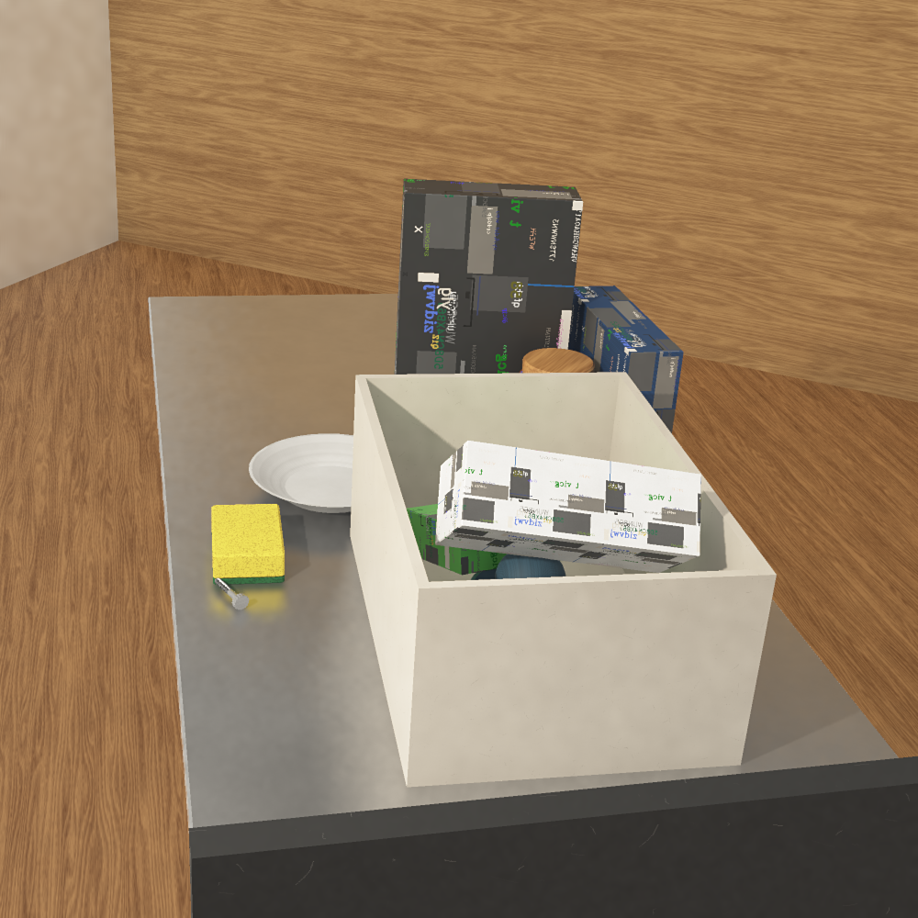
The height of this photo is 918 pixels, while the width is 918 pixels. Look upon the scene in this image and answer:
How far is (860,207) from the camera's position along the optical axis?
3.691 metres

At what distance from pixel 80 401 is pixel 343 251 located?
1.173 metres

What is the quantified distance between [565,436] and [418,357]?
243 millimetres

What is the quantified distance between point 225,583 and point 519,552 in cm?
31.4

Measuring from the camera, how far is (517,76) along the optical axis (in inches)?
154.42

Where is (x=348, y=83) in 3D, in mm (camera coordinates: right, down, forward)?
(-329, -1116, 4134)

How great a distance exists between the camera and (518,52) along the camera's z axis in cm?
389.5

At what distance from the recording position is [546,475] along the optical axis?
3.344 ft

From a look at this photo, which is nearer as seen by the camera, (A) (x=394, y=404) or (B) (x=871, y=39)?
(A) (x=394, y=404)

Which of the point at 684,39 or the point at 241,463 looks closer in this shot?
the point at 241,463

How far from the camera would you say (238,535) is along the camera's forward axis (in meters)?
1.279

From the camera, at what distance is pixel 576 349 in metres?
1.558

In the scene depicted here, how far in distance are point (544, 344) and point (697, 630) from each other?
572 millimetres

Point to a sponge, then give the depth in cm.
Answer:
(247, 543), 126.6 cm

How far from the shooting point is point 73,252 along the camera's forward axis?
4469 millimetres

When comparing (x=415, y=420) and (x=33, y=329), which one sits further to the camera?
(x=33, y=329)

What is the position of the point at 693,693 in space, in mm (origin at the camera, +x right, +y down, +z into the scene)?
(174, 174, 1030)

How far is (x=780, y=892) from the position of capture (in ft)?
2.300
